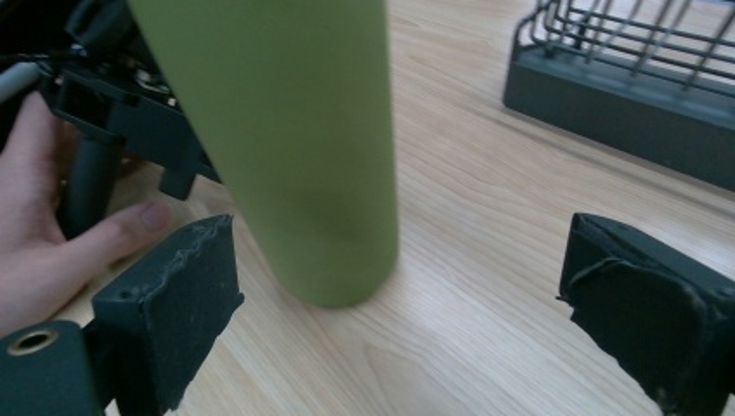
(1) what's the gap in depth from the bottle located at [286, 148] to the spot at [526, 252]
Report lengths in mm.
Solution: 94 mm
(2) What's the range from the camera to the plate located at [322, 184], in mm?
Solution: I can't see the plate here.
